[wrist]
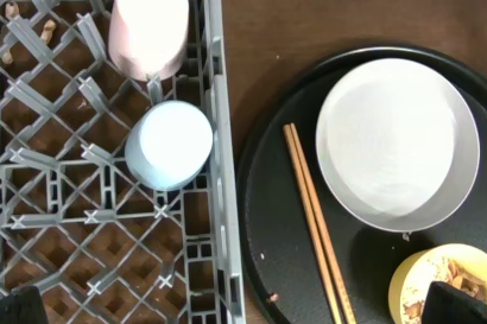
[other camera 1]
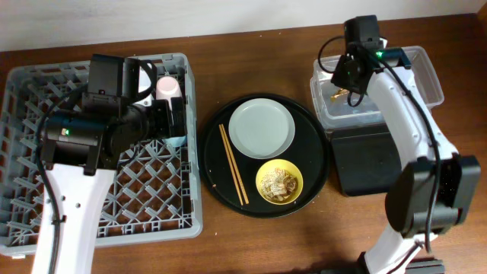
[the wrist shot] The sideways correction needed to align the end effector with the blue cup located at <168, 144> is 5 centimeters to the left.
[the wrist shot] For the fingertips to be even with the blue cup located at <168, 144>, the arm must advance 20 centimeters.
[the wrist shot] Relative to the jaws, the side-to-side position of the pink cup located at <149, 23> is 7 centimeters to the left.
